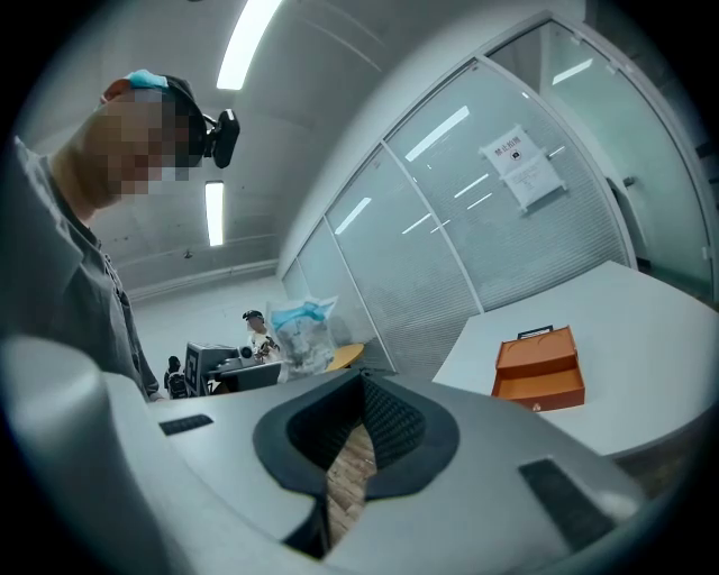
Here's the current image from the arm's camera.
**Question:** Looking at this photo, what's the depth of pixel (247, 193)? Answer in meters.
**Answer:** 2.394 meters

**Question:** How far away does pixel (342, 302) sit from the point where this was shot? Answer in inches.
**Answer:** 84.5 inches

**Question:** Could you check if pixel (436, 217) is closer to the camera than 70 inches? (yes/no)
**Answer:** Yes

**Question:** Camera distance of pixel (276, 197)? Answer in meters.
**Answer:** 2.749 meters

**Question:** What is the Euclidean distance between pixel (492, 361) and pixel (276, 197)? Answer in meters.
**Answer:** 3.571 meters

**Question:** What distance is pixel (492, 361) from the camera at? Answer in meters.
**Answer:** 0.530 meters

